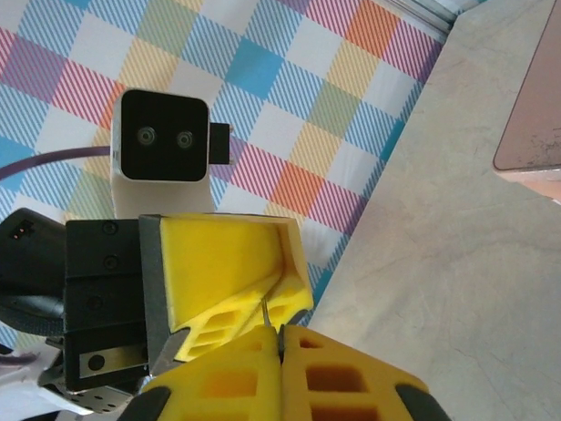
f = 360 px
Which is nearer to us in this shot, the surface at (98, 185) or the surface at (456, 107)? surface at (456, 107)
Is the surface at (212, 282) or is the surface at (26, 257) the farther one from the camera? surface at (26, 257)
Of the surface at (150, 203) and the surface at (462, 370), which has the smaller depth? surface at (150, 203)
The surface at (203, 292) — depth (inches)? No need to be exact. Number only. 4
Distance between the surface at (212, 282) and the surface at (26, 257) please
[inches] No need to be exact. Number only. 6
